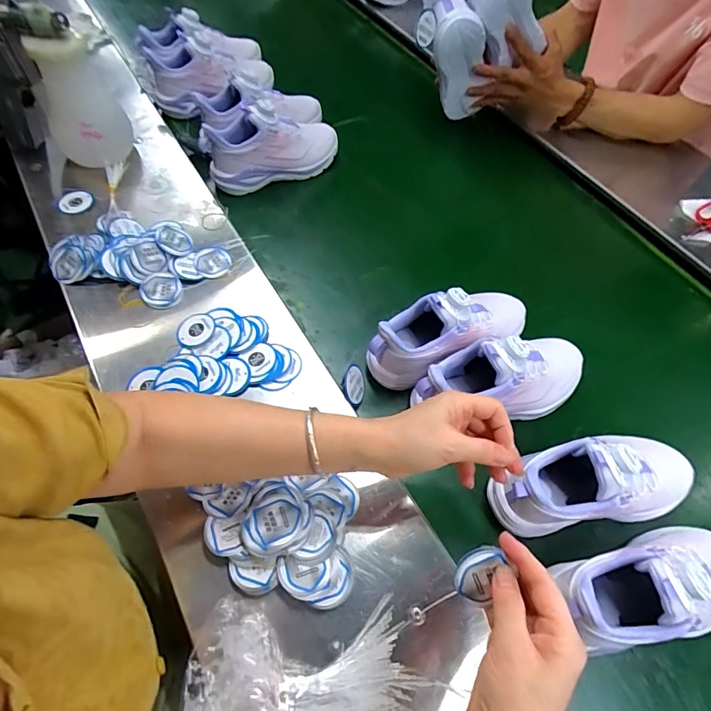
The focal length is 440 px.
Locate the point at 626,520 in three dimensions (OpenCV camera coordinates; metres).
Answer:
(0.289, 0.175, 0.467)

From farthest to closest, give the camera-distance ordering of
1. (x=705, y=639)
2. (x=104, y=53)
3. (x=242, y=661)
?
(x=104, y=53) → (x=705, y=639) → (x=242, y=661)

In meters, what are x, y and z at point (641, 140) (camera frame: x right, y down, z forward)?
(0.496, -0.374, 0.761)

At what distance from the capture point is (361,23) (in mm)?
924

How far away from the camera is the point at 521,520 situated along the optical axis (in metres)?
0.441

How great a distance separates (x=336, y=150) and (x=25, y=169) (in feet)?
1.489

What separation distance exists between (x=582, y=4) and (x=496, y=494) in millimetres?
869

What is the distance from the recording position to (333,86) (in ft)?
3.213

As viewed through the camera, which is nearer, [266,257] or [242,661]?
[242,661]

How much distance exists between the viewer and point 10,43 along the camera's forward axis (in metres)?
0.518

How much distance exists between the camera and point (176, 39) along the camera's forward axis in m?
0.678

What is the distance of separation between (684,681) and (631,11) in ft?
3.082

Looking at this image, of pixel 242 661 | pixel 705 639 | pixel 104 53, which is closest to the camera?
pixel 242 661

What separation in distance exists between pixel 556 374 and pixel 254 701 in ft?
1.419

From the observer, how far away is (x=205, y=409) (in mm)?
363

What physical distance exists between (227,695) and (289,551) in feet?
0.370

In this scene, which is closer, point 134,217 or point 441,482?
point 441,482

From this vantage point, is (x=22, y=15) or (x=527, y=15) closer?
(x=22, y=15)

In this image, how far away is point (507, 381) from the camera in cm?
45.6

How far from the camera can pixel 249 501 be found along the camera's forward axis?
424 millimetres

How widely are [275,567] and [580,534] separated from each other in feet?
1.054

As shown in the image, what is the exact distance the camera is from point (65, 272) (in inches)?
21.50

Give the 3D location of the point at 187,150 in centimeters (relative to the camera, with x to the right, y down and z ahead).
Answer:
(-27.0, -32.8, 70.3)
